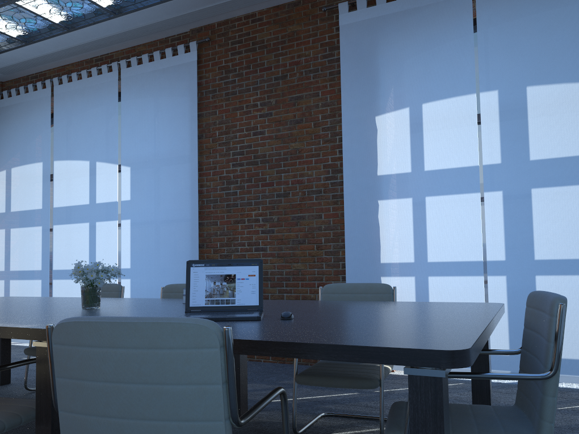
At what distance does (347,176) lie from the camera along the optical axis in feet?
16.9

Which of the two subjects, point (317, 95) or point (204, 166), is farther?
point (204, 166)

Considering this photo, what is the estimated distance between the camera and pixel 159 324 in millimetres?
1274

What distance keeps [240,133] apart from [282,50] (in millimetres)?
1028

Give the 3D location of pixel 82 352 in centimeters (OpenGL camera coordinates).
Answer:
(-56, -36, -134)

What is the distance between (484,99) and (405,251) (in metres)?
1.57

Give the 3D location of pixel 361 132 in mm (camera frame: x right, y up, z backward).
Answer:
(733, 855, -5132)

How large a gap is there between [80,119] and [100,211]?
1.34 meters

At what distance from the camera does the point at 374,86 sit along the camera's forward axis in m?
5.11

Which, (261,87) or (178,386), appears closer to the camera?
(178,386)

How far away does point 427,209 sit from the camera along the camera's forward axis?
478cm

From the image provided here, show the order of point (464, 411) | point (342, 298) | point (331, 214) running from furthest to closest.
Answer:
point (331, 214) > point (342, 298) > point (464, 411)

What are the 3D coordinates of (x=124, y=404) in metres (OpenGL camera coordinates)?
(-0.44, -0.49, -1.31)

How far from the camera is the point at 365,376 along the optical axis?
9.50 feet

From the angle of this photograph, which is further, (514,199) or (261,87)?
(261,87)

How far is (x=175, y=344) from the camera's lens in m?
1.27

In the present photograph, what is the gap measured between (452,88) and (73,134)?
5012mm

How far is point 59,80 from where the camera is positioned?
7200 millimetres

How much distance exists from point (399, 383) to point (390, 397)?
52 centimetres

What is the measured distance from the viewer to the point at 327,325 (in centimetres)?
198

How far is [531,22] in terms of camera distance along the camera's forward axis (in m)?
4.52

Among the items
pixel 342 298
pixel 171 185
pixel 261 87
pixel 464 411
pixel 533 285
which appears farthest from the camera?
pixel 171 185

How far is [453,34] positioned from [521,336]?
111 inches
